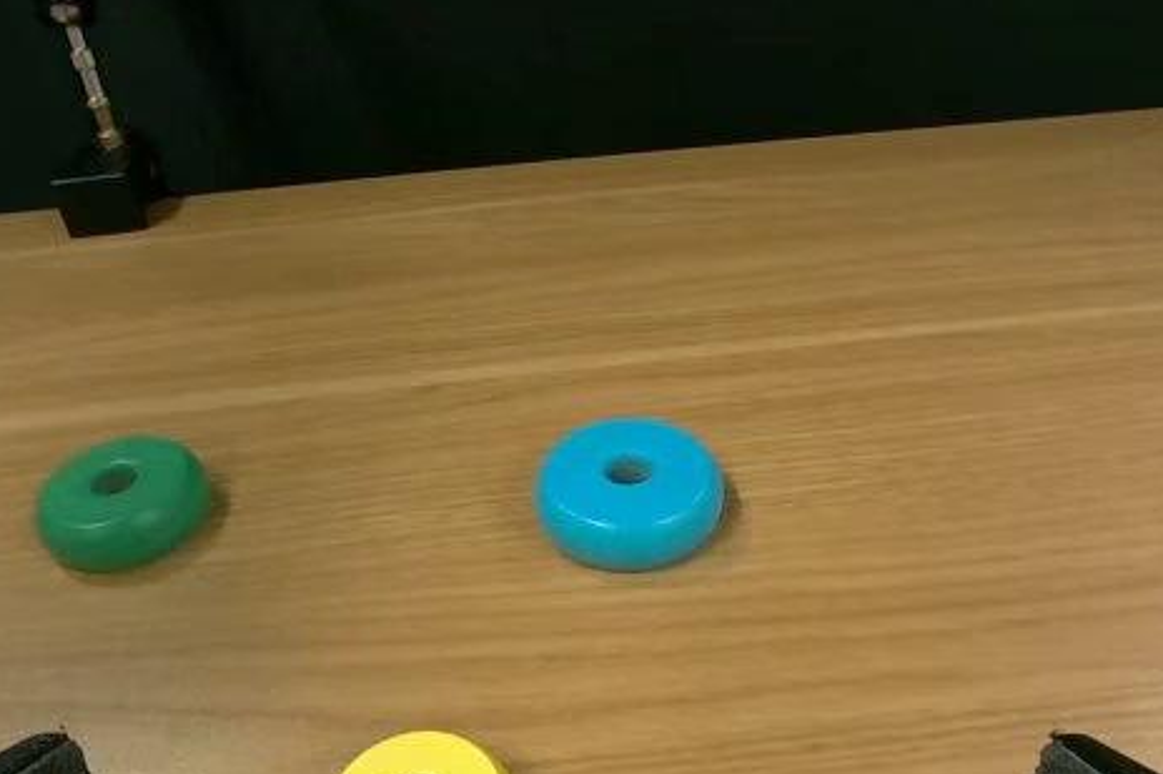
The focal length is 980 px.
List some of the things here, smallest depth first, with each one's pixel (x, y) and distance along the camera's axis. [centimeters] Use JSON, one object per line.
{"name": "blue ring", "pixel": [630, 494], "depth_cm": 31.6}
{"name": "green ring", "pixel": [126, 502], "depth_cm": 33.2}

